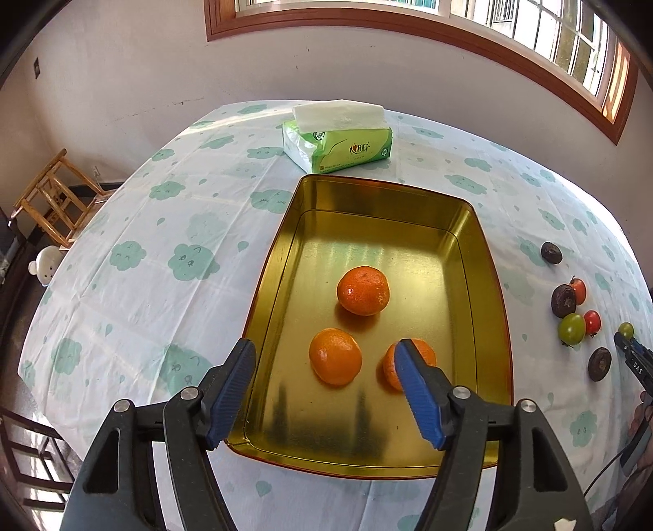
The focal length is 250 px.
**Find the real distance, not the image one, between the tin located at column 470, row 253 and the point at column 422, row 78. Answer in cm. Return JSON.**
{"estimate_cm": 66.9}

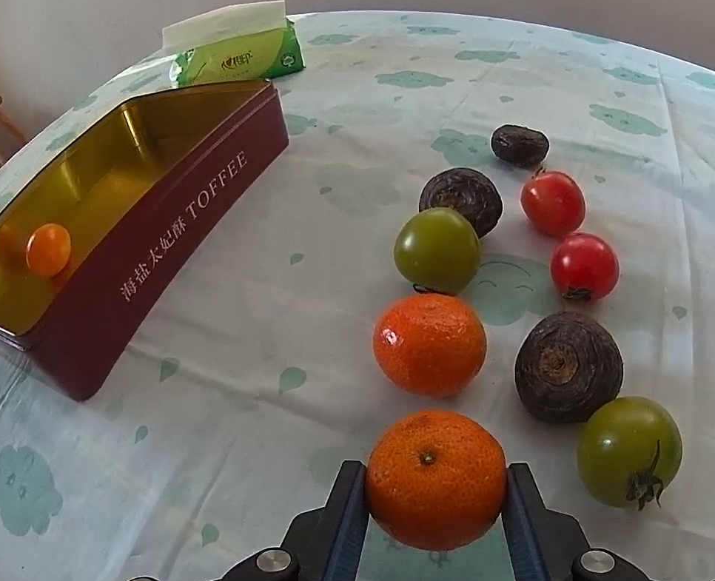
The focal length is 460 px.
**Find the real distance, not the image one, between the tin located at column 186, row 225 and the point at column 172, row 201. Answer in cm. Return JSON.**
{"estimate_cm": 2.0}

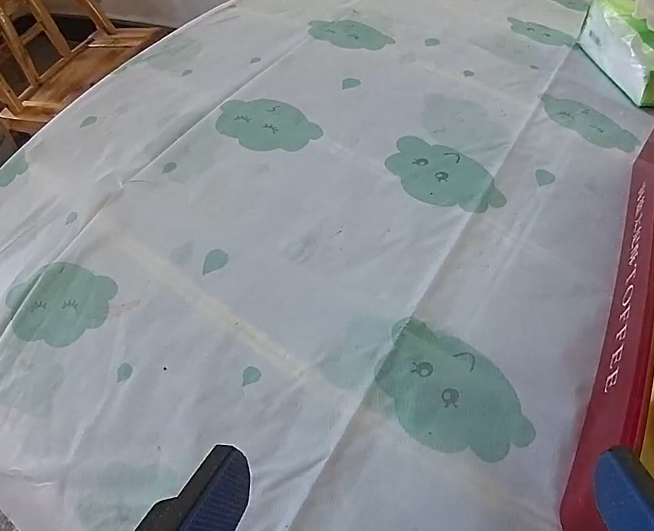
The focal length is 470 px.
**Find the real distance, not the image one, between the cloud-print tablecloth located at column 302, row 230 and the point at column 525, row 214. Answer in cm. Return JSON.**
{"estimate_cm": 10.9}

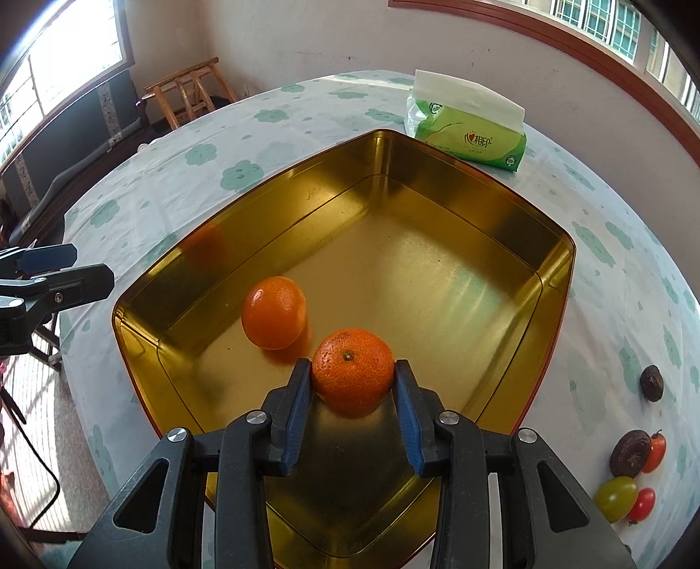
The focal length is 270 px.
**Find the real distance, not the image one, between the point at column 293, row 329 and the gold-lined tin located at column 565, row 263. Answer in cm. Return JSON.**
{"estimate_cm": 17.6}

